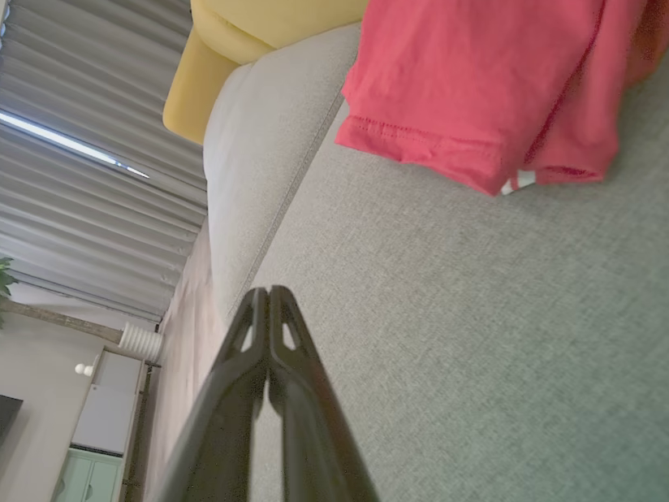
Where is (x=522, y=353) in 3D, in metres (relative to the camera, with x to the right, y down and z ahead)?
(0.067, 0.037, 0.155)

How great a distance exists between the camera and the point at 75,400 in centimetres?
269.0

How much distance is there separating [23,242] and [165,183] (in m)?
1.485

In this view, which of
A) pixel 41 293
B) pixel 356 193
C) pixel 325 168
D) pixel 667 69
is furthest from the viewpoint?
pixel 41 293

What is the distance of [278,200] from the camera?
61.6cm

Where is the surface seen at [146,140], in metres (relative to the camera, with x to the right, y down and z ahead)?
(-1.663, -0.988, 3.372)

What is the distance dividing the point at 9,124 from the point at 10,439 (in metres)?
2.512

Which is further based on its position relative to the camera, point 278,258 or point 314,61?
point 314,61

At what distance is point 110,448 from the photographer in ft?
7.118

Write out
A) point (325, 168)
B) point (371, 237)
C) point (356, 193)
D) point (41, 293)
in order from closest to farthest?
point (371, 237) < point (356, 193) < point (325, 168) < point (41, 293)

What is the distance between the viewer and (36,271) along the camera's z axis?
348.0 cm

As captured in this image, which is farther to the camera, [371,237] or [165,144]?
[165,144]

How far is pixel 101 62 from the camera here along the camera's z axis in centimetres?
303.5

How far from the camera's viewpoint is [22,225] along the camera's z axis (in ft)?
10.785

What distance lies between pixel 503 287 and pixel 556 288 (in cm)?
2.0

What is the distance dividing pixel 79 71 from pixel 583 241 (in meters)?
3.871

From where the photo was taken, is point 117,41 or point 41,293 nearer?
point 117,41

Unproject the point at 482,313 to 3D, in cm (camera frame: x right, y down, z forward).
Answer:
(5.9, 2.5, 17.3)

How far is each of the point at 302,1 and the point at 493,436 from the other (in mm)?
793

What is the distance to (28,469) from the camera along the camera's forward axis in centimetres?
208.7

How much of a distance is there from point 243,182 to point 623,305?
70.9 cm

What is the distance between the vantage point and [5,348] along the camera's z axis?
2.729 m

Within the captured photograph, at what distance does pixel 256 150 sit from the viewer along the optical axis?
0.743m
